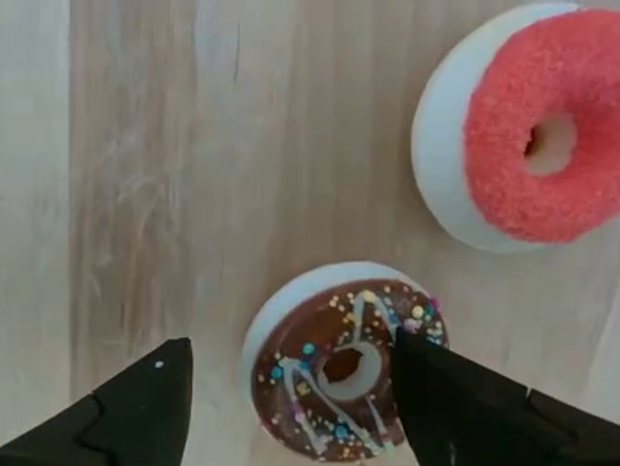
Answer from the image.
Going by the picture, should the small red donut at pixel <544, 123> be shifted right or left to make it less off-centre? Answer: left
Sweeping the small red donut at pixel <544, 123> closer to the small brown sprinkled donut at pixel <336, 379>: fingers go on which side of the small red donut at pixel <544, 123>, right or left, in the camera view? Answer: right
